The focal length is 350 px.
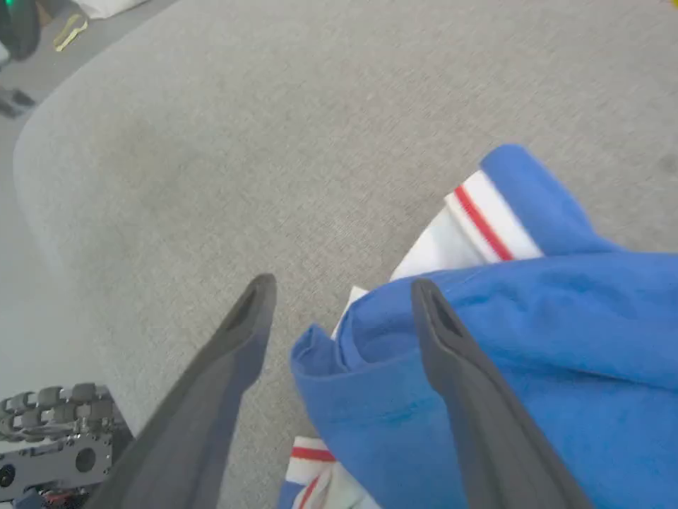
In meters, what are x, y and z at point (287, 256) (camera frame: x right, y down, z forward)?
(-0.030, 0.002, 0.195)

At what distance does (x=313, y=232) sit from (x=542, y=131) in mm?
142

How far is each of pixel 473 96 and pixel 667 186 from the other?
0.113 metres

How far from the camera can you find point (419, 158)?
20.3cm

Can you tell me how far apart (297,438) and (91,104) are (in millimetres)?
333

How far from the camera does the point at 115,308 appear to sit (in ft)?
0.681

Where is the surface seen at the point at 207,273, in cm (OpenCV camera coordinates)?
(-7.8, 1.2, 20.4)

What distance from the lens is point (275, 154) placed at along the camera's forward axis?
0.754 ft

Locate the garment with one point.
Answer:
[583,340]

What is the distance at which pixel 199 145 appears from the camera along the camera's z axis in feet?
0.820

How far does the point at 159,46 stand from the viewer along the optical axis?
324 millimetres

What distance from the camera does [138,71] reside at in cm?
31.1

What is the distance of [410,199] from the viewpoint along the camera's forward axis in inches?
7.52

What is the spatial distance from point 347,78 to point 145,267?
0.623 ft

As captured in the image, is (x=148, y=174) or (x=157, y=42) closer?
(x=148, y=174)

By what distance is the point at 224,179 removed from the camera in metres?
0.231

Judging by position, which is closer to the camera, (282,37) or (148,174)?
(148,174)

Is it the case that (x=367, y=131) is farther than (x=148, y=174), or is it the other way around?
(x=148, y=174)
